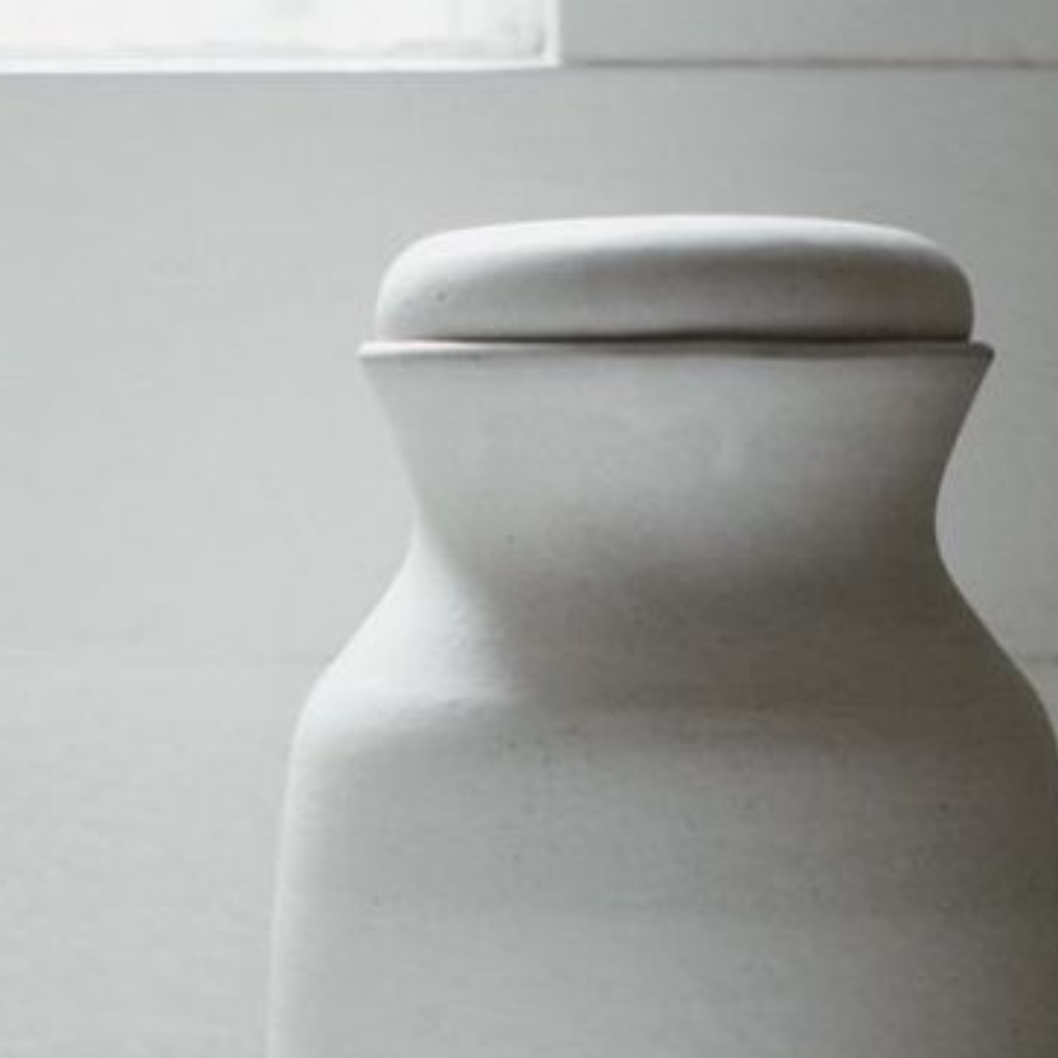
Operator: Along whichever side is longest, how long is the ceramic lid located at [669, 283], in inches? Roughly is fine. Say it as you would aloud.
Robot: four inches
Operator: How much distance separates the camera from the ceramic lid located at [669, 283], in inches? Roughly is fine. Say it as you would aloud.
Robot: forty-three inches
